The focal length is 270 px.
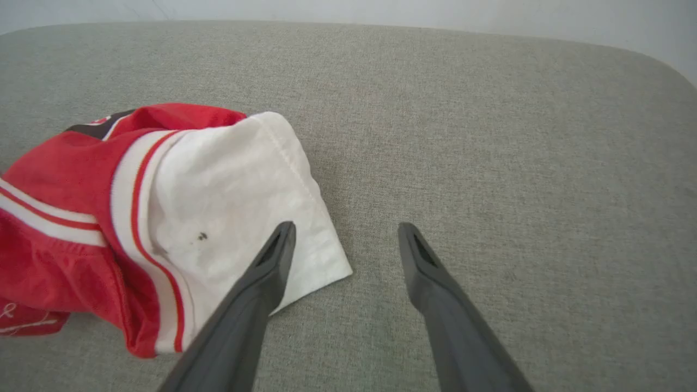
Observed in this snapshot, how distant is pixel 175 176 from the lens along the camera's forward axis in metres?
0.126

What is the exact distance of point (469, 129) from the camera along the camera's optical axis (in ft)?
0.725

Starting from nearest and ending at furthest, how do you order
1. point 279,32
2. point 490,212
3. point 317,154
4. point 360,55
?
point 490,212 → point 317,154 → point 360,55 → point 279,32

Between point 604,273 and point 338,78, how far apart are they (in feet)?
0.832

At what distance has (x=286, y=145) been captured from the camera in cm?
14.8

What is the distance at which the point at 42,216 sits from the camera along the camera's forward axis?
128 millimetres

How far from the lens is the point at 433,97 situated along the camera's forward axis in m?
0.244

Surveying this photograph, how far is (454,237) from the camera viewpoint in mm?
172

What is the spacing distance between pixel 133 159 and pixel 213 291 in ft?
0.251

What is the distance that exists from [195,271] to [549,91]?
1.084 feet

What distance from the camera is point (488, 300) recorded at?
0.510 ft

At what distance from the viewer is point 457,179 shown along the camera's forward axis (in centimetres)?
19.4

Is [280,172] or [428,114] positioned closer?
[280,172]

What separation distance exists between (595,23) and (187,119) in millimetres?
582

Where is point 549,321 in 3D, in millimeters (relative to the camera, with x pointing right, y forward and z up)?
(116, 150, -73)

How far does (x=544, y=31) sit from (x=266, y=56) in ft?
1.467

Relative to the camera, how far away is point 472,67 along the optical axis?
0.906 ft

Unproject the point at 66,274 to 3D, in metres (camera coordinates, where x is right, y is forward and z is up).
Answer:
(-0.136, 0.124, -0.039)

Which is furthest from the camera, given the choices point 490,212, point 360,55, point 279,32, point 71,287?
point 279,32

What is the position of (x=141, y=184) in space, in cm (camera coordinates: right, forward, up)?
(-9.5, 12.4, 0.4)

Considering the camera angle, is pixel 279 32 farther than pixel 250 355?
Yes

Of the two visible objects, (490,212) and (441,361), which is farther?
(490,212)

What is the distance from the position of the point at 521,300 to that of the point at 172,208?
0.645ft
